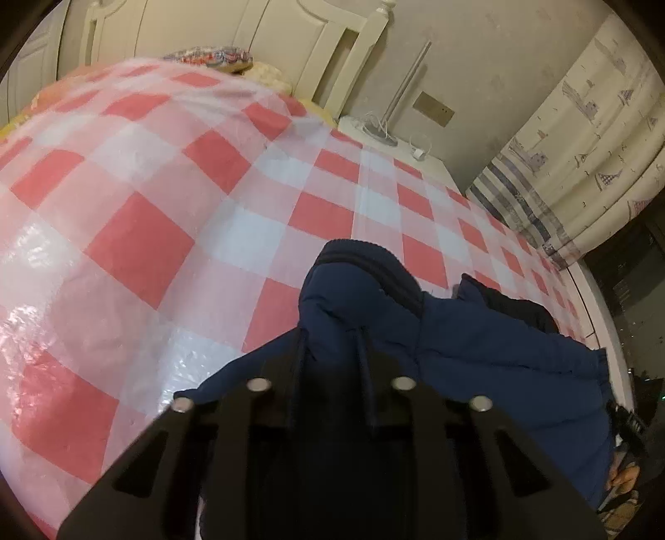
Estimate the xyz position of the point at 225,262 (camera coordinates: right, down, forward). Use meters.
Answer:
(-0.070, -0.007, 0.157)

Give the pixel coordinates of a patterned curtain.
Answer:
[582, 137]

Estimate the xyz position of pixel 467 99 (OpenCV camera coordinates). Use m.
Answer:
(0.545, -0.708, 0.759)

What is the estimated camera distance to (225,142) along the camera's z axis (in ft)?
0.64

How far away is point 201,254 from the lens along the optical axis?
0.15 metres

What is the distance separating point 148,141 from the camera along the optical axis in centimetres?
13.4

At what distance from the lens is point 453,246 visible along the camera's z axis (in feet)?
0.98

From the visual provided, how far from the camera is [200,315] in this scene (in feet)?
0.43

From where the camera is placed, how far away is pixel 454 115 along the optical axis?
2.718 ft

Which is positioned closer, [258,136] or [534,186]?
[258,136]

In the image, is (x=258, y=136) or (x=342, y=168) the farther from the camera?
(x=342, y=168)

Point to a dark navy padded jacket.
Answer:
(499,345)

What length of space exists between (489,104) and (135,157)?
1.18m

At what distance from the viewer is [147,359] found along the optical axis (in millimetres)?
100

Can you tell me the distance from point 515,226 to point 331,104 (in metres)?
0.80

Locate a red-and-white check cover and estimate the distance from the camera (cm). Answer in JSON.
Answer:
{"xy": [137, 249], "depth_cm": 11.2}

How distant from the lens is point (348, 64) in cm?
68.8

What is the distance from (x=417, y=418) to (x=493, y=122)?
121.9 centimetres

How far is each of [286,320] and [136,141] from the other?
0.562 ft

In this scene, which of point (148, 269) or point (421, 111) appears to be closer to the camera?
point (148, 269)
